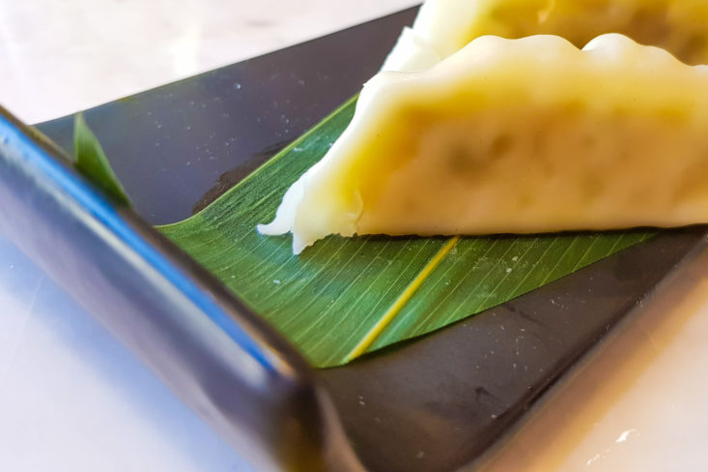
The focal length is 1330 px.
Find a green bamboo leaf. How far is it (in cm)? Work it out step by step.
Location: (368, 271)
Edge pixels: (165, 231), (650, 236)
Span in pixels = √((650 − 165)² + (236 − 231)²) = 485 px
Real span ≈ 7.3 cm
Distance = focal length × real span ÷ span in pixels = 1330 × 7.3 ÷ 485 = 20.0 cm
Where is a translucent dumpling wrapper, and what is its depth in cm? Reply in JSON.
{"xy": [548, 149], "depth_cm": 22.1}
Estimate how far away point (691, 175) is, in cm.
22.3
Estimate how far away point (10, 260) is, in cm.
20.3
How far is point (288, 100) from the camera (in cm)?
24.9
